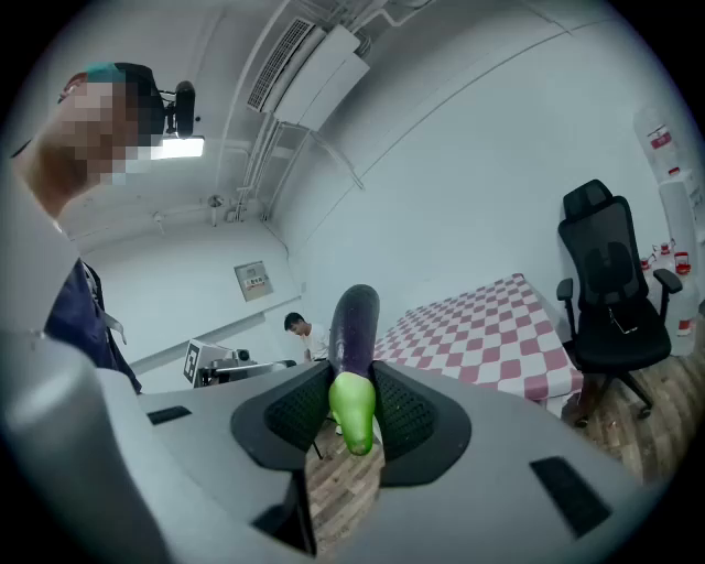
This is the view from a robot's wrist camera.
Depth comparison between the spot at pixel (x=483, y=361) and the eggplant near (x=356, y=325): which is farther? -> The spot at pixel (x=483, y=361).
In the actual world, the eggplant near (x=356, y=325) is how far from the spot at pixel (x=339, y=286)? Answer in feet. -> About 6.7 feet.
What is the true 3D distance from the spot at pixel (x=241, y=321) to the spot at pixel (x=483, y=361)? Answer in feet. -> About 8.7 feet.
how far is the spot at pixel (x=382, y=324) from the spot at pixel (x=316, y=130) in real life
Answer in feet. -> About 7.3 feet.
Could you estimate how far the spot at pixel (x=316, y=130) is from the camera? Answer in feet. -> About 4.5 feet.
